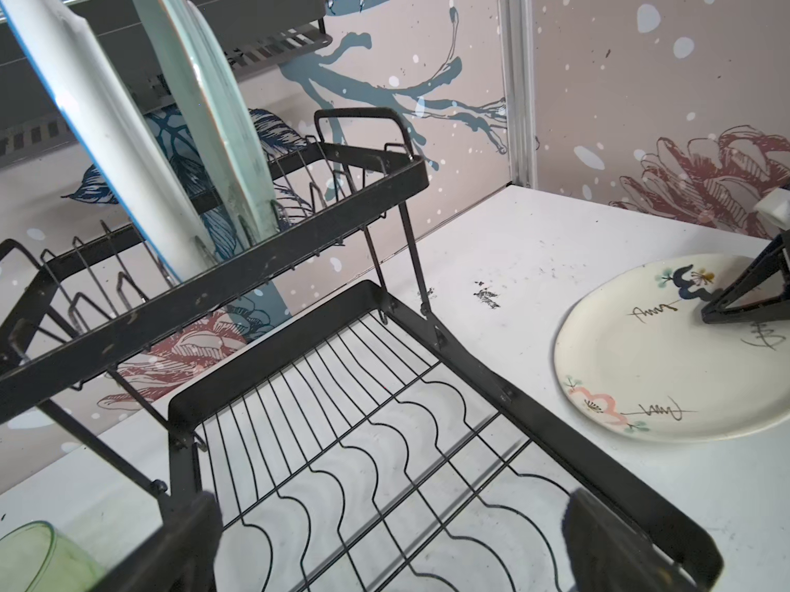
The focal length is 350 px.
Right now, the white plate at (107, 141) is 17.1 centimetres from the gripper tips.
In the wrist camera view, aligning the jaws with the pale green plate at (220, 124) takes a move of 7.7 centimetres to the left and 8.5 centimetres up.
Measured at the fingertips, my distance to the cream plate at (674, 367) is 34.9 centimetres.
The pale green plate at (220, 124) appears at a camera distance of 16.6 centimetres.
